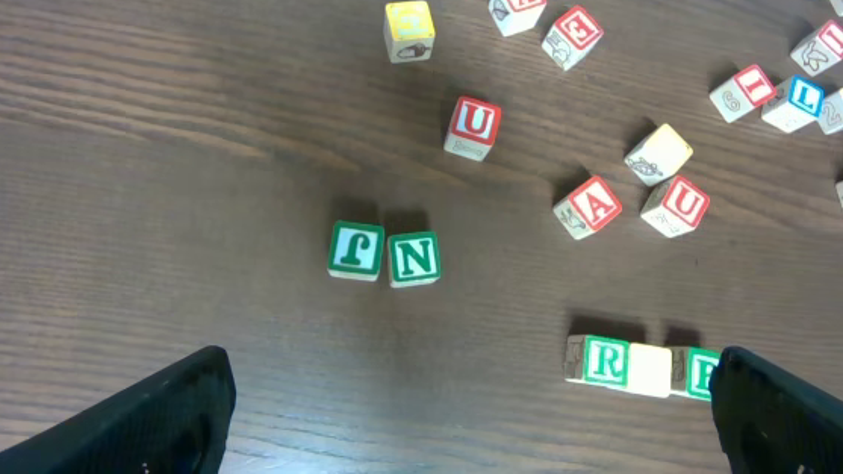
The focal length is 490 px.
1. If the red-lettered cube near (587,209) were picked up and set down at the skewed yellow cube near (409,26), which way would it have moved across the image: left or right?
left
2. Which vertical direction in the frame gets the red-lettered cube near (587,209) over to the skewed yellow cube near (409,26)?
up
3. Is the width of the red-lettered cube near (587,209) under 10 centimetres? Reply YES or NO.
YES
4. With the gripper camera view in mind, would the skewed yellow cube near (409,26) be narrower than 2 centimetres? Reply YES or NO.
NO
